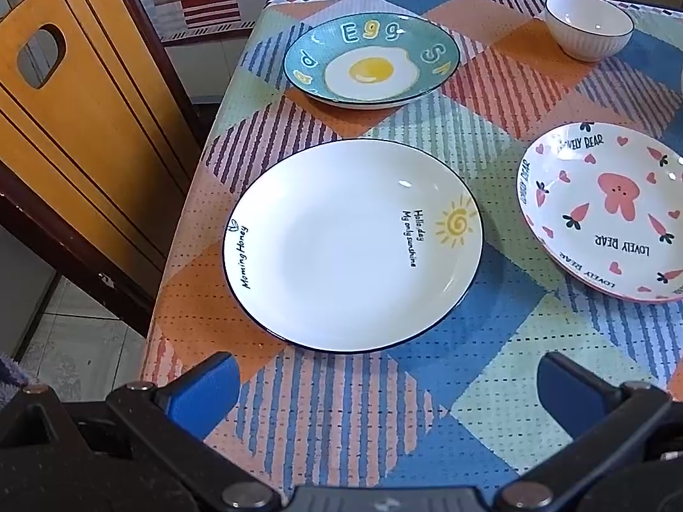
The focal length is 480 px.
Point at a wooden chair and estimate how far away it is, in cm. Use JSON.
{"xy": [64, 126], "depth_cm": 42.4}
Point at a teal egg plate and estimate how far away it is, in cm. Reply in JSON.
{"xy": [371, 59], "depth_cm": 54.9}
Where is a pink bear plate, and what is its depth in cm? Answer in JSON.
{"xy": [621, 212], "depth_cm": 39.8}
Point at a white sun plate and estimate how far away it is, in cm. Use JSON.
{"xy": [352, 244], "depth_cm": 39.1}
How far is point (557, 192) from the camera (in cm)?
41.4
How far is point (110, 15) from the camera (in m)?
0.500
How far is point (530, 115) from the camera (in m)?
0.489
